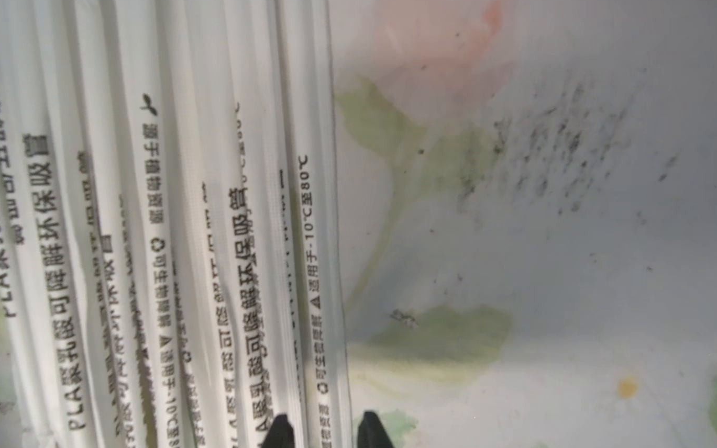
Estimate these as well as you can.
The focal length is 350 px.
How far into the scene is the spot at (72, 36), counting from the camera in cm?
9cm
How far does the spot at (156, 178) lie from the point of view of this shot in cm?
10cm
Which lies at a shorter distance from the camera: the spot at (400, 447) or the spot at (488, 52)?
the spot at (488, 52)
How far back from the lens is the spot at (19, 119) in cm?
9cm
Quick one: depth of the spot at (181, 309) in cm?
11cm
